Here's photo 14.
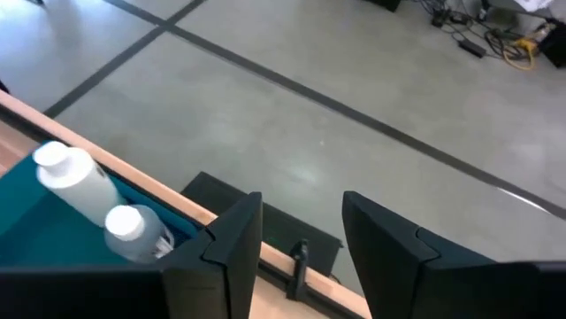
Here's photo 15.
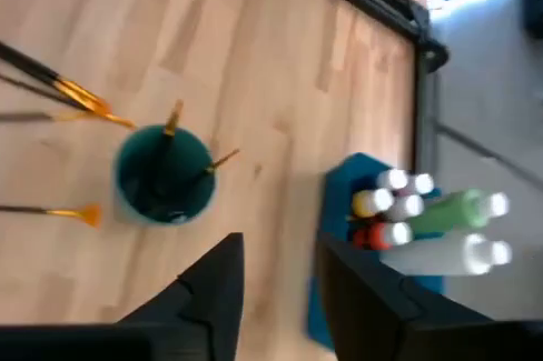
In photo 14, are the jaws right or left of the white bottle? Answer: right
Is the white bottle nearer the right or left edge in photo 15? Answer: right
